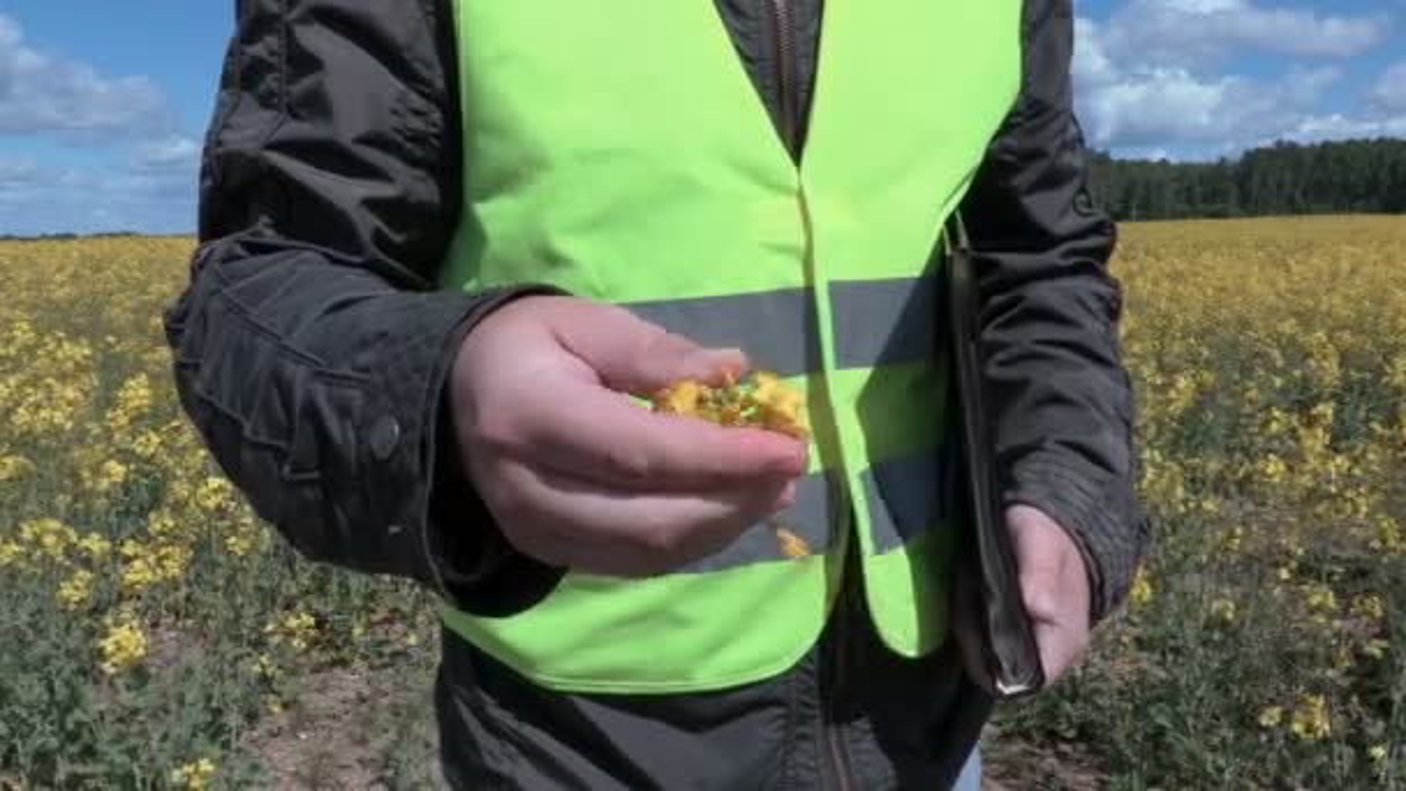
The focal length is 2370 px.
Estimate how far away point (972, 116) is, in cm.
150.6
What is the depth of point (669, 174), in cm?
136.8
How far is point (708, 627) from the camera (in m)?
1.396
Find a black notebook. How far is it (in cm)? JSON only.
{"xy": [986, 493], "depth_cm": 147.7}
